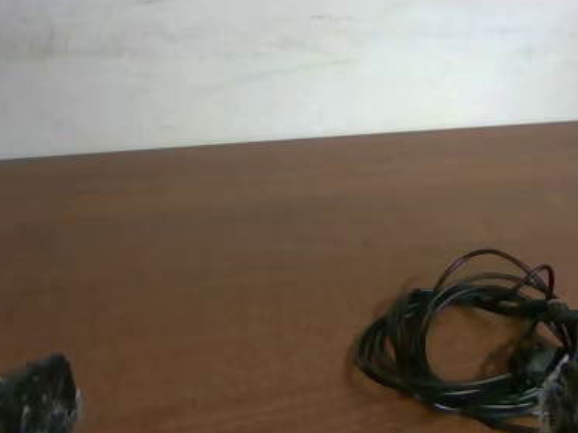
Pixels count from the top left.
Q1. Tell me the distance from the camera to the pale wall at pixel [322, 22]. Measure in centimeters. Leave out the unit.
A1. 57.0

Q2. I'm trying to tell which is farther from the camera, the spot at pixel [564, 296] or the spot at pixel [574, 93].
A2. spot at pixel [574, 93]

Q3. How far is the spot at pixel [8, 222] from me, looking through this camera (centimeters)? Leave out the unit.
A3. 48.0

